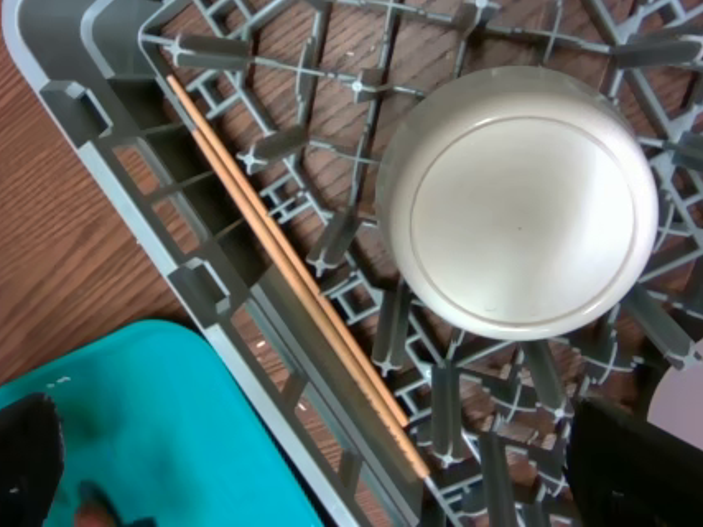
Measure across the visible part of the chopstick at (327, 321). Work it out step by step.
Physical size ~ 26.9 cm
Opposite edges: (172, 91), (429, 472)
Size in the image = sqrt((429 - 172)**2 + (472 - 91)**2) = 460 px
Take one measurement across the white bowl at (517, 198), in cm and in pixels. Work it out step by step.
Physical size ~ 9.6 cm
Opposite edges: (398, 266), (634, 141)
Size in the image = sqrt((634 - 398)**2 + (266 - 141)**2) = 267 px
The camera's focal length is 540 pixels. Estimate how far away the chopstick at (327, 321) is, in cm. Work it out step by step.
Distance = focal length * physical size / size in the image = 540 * 26.9 / 460 = 31.6 cm
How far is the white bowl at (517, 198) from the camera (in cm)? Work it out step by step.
Distance = focal length * physical size / size in the image = 540 * 9.6 / 267 = 19.4 cm
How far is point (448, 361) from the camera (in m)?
0.31
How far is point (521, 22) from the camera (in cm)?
26.3
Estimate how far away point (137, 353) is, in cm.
37.1
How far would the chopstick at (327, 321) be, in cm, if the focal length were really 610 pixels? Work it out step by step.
Distance = focal length * physical size / size in the image = 610 * 26.9 / 460 = 35.7 cm
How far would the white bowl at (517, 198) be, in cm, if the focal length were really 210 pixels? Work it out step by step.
Distance = focal length * physical size / size in the image = 210 * 9.6 / 267 = 7.6 cm
